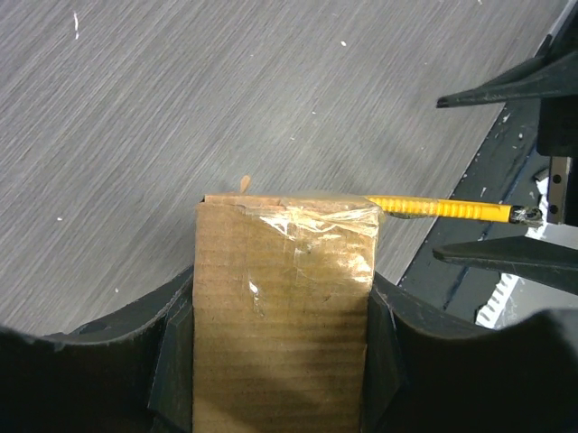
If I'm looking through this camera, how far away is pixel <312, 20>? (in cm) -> 34.8
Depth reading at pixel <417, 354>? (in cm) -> 6.3
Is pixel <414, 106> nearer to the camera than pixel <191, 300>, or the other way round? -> pixel <191, 300>
